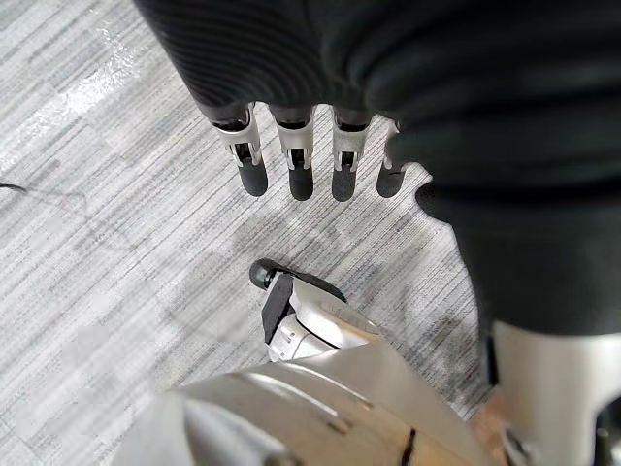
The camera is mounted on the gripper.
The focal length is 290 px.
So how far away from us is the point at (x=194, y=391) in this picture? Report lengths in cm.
Depth: 13.1 centimeters.
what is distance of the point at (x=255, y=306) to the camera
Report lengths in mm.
It's 532 millimeters away.
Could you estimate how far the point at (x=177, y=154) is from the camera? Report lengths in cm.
Estimated at 53.4 centimeters.
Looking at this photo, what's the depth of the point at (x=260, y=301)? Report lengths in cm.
53.2 centimeters from the camera.
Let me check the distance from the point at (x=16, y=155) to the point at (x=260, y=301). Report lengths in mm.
Estimated: 516 millimeters.
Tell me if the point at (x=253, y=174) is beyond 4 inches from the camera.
Yes.
